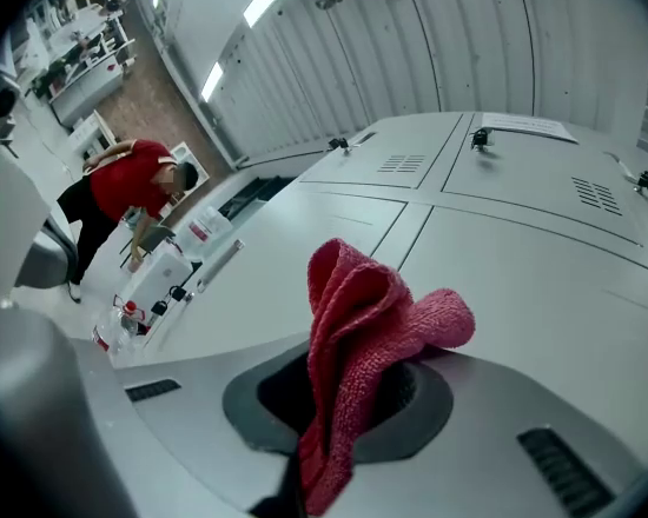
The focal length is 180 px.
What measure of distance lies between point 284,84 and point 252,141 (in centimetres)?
199.1

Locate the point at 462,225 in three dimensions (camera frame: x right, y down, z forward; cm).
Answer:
(13.2, -3.1, 13.9)

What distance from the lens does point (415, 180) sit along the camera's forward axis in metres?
0.212

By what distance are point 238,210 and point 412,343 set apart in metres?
3.561

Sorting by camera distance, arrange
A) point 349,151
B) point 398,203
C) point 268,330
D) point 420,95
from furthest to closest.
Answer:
point 420,95 → point 349,151 → point 398,203 → point 268,330

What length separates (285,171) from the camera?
300.3 centimetres

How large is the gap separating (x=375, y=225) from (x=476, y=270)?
112 mm

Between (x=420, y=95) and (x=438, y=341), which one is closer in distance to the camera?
(x=438, y=341)

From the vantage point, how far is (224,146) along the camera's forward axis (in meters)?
3.749

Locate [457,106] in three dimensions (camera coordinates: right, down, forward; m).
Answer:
(0.999, -1.164, 0.856)

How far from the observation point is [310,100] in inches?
67.24

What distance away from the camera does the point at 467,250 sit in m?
0.124

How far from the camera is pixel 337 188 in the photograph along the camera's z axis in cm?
28.1

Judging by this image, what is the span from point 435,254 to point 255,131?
4.044m

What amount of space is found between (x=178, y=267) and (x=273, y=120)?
101.92 inches

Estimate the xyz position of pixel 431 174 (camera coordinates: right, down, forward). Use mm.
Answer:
(148, -116, 205)

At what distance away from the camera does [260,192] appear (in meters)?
3.218

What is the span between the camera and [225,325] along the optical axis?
7.64 inches

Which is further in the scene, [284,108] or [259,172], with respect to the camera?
[259,172]

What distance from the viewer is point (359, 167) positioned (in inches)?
11.96

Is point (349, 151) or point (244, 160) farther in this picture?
point (244, 160)

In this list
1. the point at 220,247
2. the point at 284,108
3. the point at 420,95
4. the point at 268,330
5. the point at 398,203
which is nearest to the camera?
the point at 268,330

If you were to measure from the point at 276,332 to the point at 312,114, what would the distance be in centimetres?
256.6
